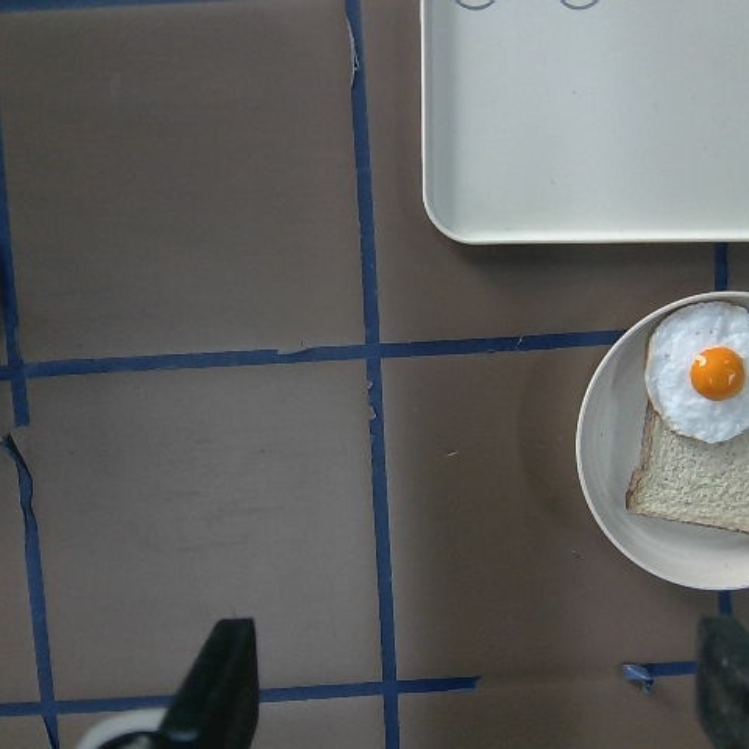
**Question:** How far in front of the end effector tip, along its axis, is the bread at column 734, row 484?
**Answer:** ~32.3 cm

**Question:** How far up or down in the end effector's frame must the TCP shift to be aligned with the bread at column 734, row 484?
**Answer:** down by 5.0 cm

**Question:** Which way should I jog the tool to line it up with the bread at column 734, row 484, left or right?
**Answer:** right

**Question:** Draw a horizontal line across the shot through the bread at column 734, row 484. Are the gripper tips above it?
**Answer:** no

